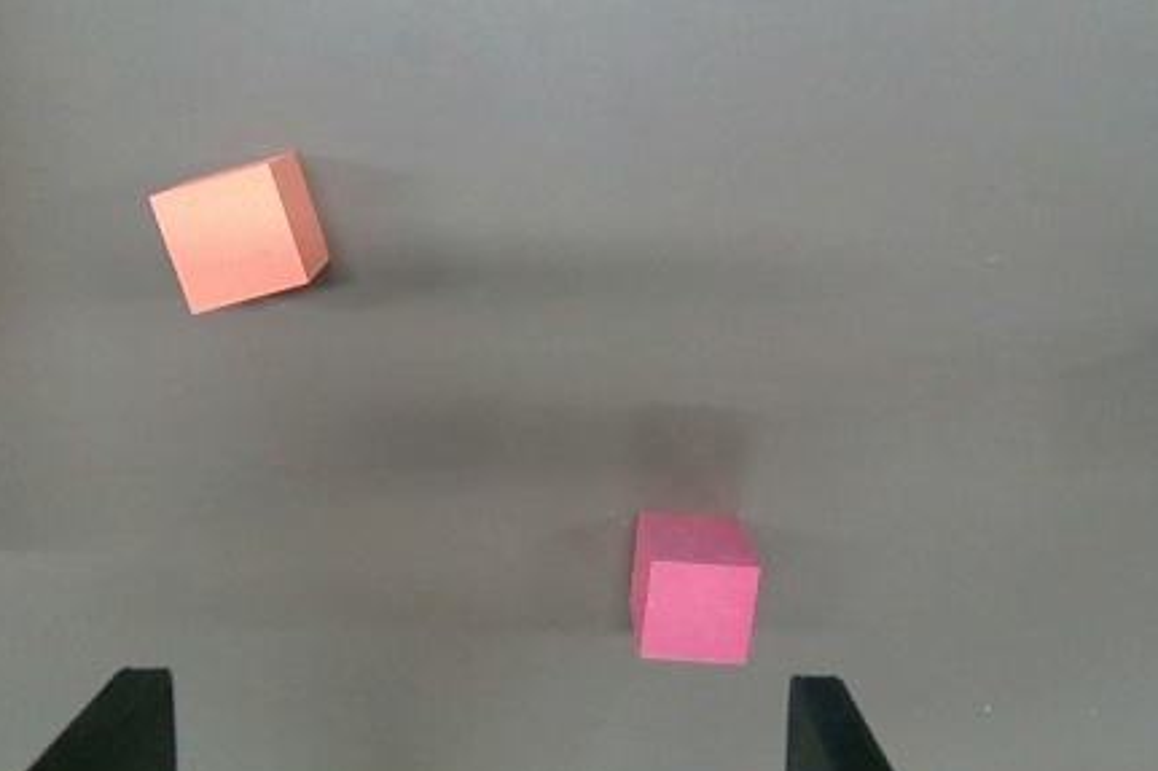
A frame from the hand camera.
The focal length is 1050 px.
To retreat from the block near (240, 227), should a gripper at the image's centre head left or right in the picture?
right

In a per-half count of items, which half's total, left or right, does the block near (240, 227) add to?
left

